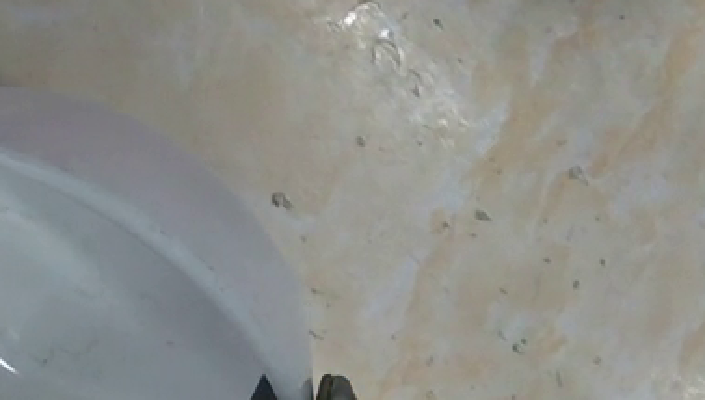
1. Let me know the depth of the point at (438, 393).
The depth is 0.229 m.
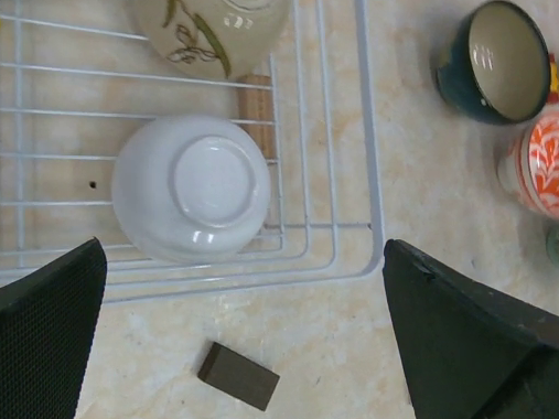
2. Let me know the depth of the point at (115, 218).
The depth is 0.341 m.
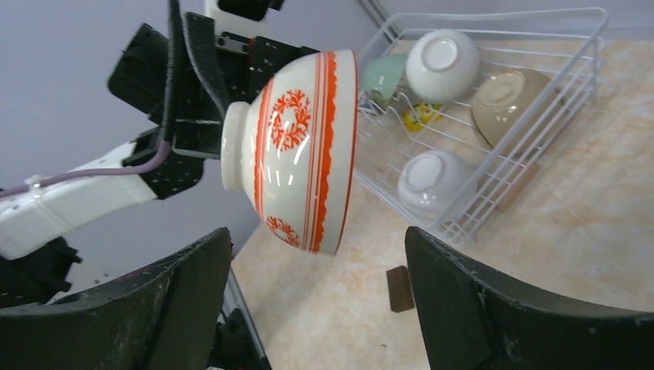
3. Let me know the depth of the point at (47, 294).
The depth is 0.391 m.
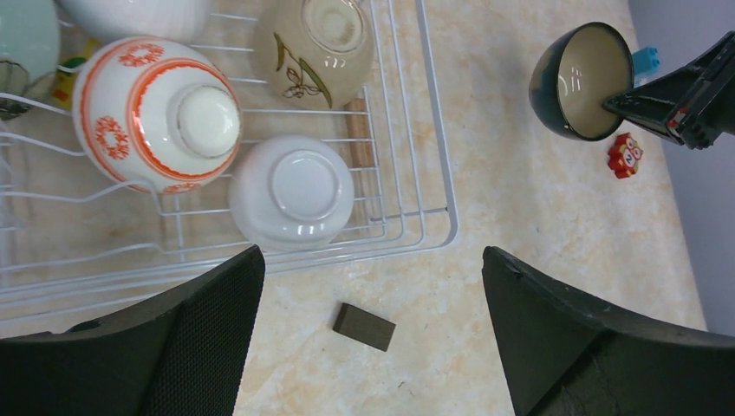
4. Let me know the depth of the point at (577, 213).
The depth is 0.564 m.
